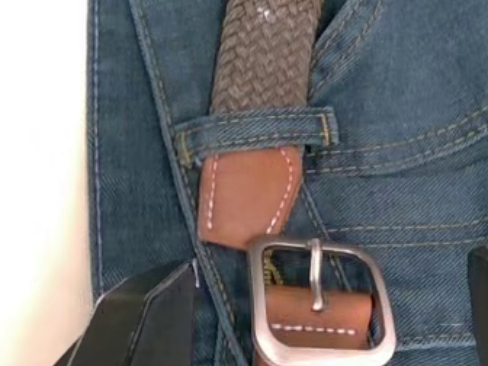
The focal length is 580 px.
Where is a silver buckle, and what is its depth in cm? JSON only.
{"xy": [283, 356], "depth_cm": 13.5}
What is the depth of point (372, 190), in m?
0.176
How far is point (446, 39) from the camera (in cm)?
19.6
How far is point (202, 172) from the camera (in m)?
0.157
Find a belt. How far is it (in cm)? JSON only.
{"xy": [315, 356], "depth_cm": 13.6}
